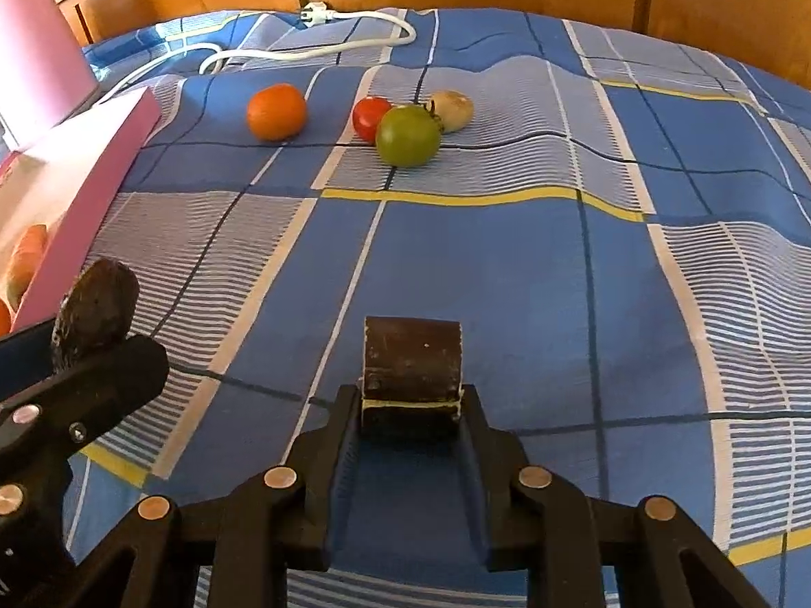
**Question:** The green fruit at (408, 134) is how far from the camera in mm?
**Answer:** ~198 mm.

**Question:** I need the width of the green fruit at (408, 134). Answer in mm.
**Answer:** ~33 mm.

